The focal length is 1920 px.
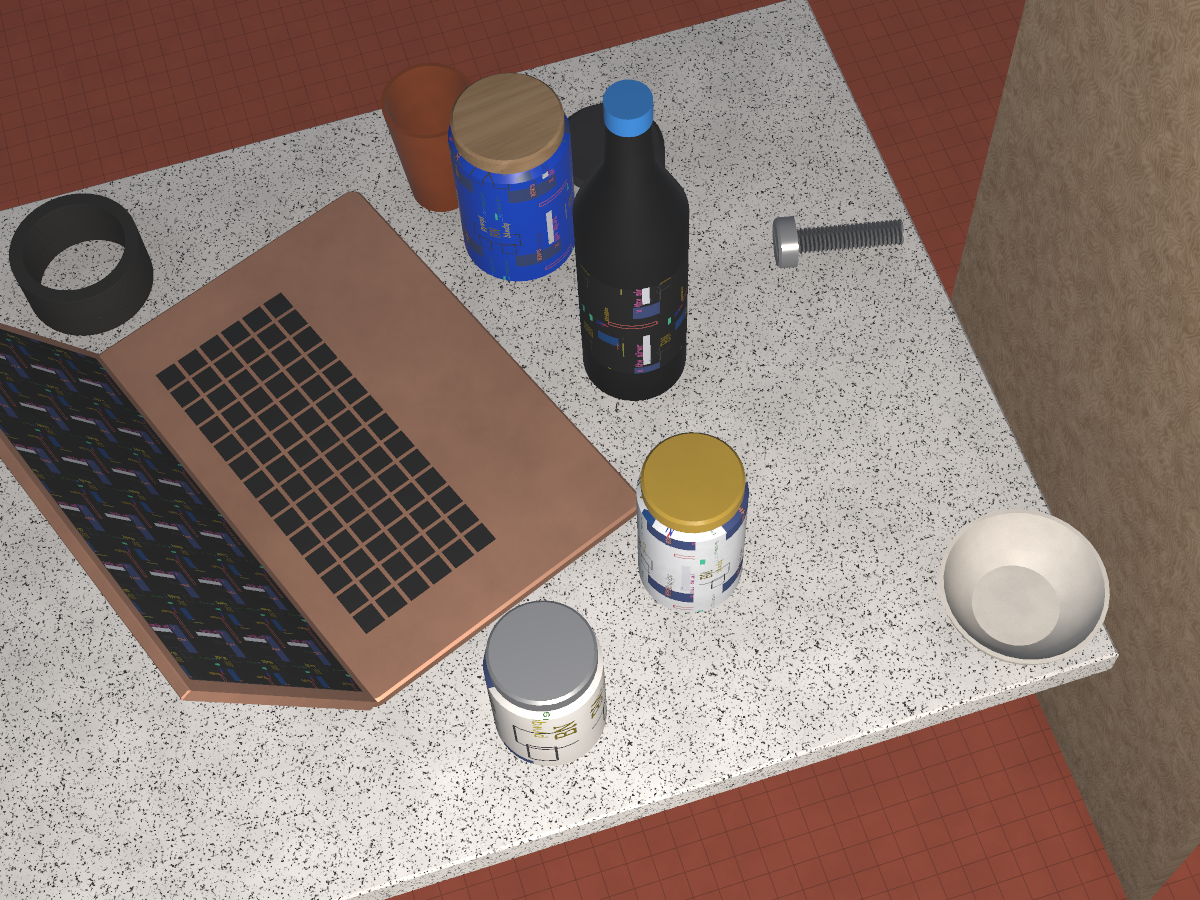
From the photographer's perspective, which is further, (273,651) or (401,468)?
(401,468)

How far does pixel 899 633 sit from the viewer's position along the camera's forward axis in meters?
1.301

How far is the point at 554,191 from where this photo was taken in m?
1.354

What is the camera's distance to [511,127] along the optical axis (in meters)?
1.321

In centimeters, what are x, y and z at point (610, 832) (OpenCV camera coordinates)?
(1.2, 43.2, 216.5)

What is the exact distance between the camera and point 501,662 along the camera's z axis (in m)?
1.176

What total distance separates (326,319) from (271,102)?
1.326 meters

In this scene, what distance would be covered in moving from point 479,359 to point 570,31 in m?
1.408

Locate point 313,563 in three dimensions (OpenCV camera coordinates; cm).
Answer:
(-19.8, 7.8, 132.3)

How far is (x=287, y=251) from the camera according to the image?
1445 millimetres

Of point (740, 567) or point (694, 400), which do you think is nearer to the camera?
point (740, 567)

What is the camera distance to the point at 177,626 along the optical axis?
1.134 metres

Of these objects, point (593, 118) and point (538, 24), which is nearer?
point (593, 118)

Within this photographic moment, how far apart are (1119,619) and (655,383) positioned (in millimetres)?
733

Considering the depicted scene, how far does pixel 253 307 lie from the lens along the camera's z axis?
56.01 inches

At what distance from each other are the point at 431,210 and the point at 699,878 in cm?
96.9

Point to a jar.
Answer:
(513,176)

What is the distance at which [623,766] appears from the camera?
4.143ft
